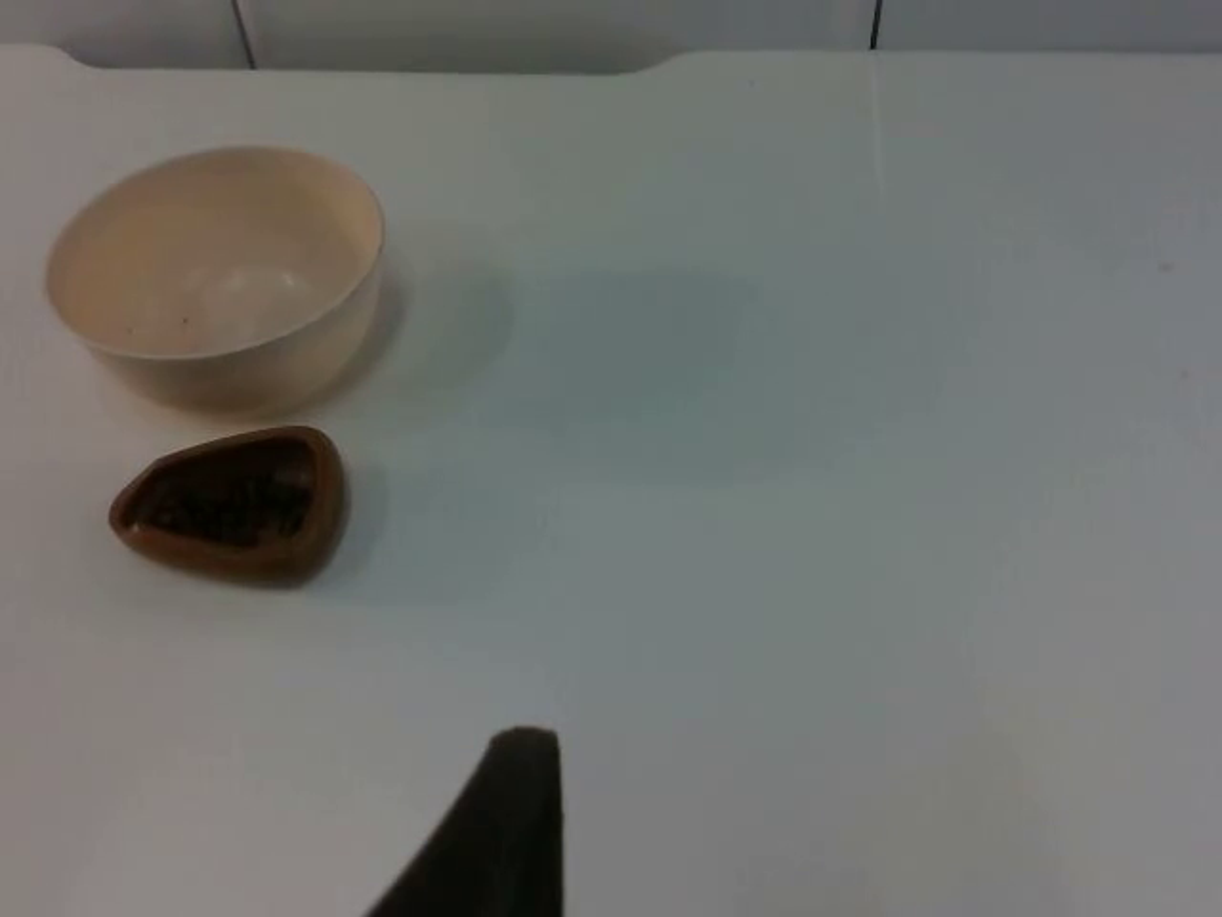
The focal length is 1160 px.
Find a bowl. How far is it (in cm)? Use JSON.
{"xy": [214, 276], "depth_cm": 58.2}
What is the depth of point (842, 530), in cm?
48.6
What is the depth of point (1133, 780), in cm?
41.0
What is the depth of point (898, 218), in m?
0.617
